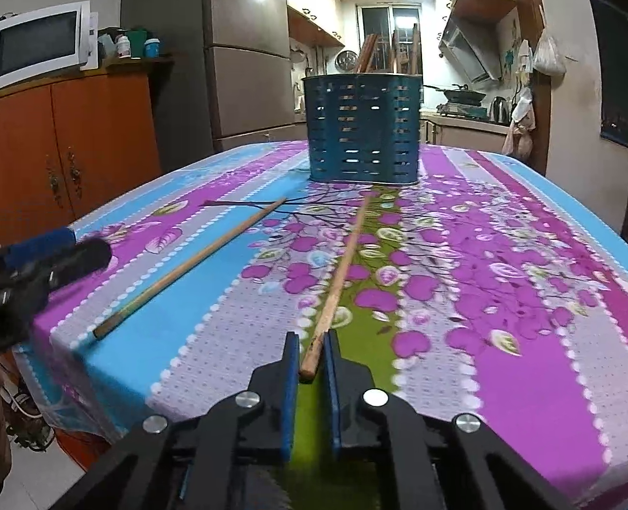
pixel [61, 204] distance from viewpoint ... 62.8cm
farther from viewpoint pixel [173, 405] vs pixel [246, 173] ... Pixel [246, 173]
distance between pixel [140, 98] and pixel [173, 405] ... 110.8cm
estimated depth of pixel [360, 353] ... 12.7cm
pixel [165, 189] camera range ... 44.3cm
